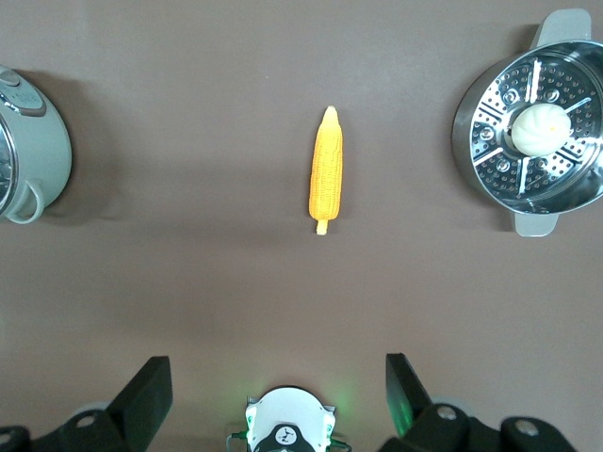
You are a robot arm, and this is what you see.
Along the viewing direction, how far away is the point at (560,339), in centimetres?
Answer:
About 66.0 cm.
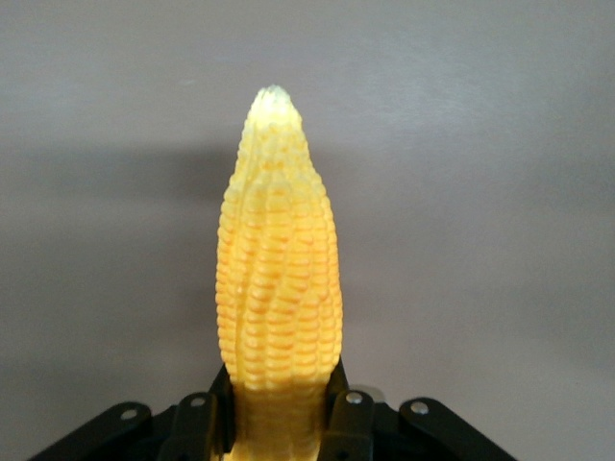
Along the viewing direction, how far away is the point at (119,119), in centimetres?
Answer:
About 21.1 cm.
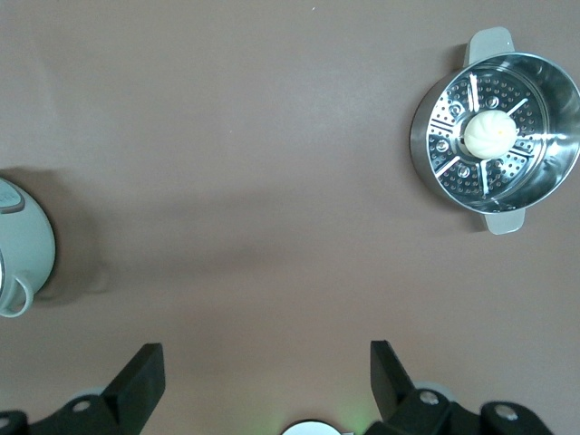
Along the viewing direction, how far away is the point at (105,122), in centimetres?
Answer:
About 58.6 cm.
